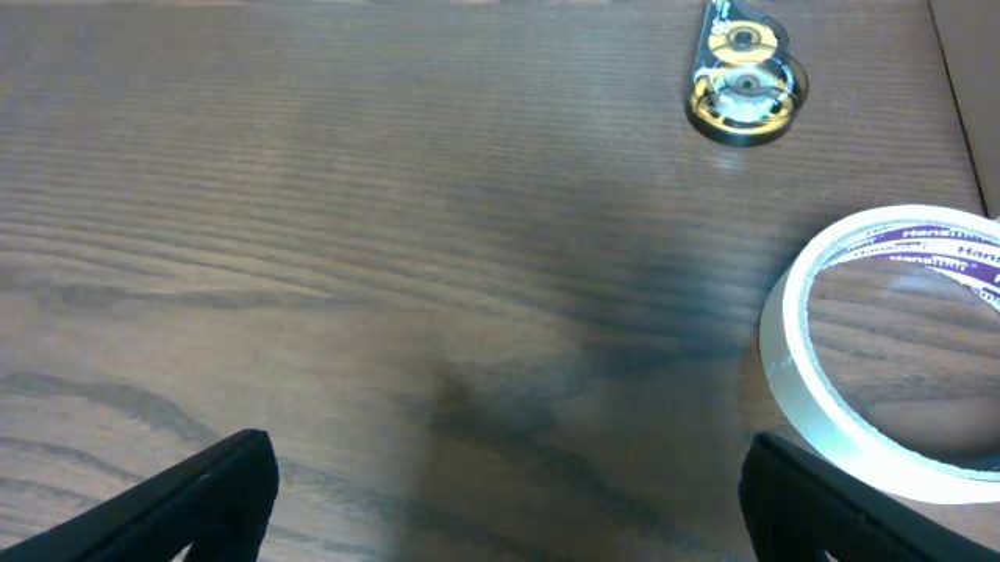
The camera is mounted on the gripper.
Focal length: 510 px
The black-and-yellow correction tape dispenser is placed, relative to the white tape roll, to the left in this shot.
The vertical direction in the picture that takes the white tape roll to the black-and-yellow correction tape dispenser is up.
